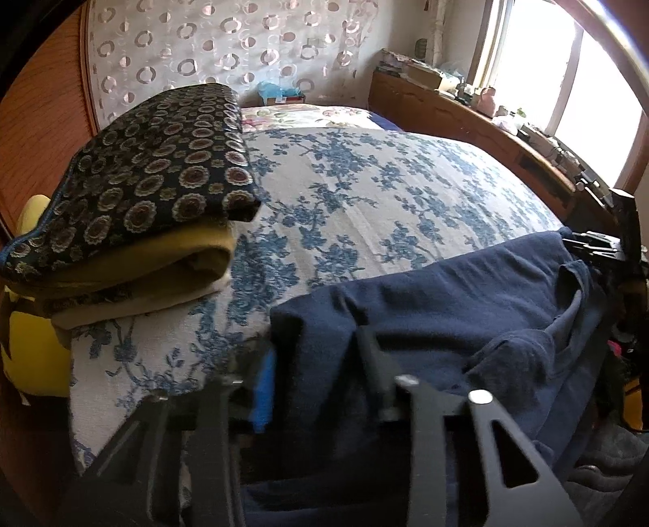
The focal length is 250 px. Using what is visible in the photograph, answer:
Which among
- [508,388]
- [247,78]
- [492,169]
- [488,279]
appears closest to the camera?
[508,388]

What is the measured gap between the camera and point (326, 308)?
0.407 feet

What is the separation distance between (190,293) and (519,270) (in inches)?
9.79

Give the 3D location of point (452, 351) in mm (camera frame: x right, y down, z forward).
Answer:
(73, 42, 118)

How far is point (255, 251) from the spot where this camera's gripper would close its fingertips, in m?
0.069

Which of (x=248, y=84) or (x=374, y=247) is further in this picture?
(x=248, y=84)

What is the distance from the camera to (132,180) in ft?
0.309

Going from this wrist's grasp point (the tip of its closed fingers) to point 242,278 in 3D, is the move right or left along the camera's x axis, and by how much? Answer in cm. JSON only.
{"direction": "left", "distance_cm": 4.4}

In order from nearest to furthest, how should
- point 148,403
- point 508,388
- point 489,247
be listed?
point 148,403 → point 508,388 → point 489,247

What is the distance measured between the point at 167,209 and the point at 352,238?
0.121m

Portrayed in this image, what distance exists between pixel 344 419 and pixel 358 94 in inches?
91.95

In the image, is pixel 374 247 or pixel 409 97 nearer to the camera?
pixel 374 247

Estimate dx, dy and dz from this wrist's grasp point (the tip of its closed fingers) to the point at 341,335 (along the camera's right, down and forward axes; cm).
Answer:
(1.1, -0.8, -2.1)

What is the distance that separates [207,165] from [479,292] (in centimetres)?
18.3

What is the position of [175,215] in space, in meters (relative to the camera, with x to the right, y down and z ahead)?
(-0.060, -0.025, 0.092)

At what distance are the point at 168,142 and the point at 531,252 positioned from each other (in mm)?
320

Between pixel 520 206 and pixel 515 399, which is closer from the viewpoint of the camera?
pixel 515 399

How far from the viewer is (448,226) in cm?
19.9

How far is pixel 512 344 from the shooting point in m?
0.090

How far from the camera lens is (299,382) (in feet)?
0.315

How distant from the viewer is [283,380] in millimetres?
102

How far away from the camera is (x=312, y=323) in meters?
0.111

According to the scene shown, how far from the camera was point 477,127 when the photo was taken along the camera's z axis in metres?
1.090

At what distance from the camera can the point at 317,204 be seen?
0.626 feet

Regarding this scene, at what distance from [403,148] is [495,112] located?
164.7cm

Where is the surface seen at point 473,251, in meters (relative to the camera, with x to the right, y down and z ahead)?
(0.131, -0.020, 0.183)

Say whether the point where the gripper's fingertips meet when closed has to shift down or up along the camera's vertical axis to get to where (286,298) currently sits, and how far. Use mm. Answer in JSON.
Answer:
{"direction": "up", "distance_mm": 22}
